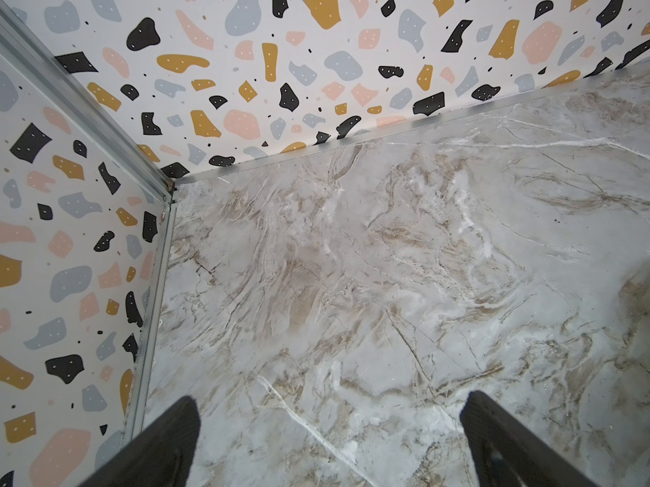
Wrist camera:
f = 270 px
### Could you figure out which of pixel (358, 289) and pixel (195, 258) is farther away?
pixel (195, 258)

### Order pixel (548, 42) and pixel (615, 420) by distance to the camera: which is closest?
pixel (615, 420)

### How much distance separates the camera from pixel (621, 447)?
approx. 0.244 m

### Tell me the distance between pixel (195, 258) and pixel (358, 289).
approx. 0.265 m

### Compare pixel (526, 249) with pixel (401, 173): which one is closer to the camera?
pixel (526, 249)

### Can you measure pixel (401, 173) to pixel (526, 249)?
approx. 0.201 m

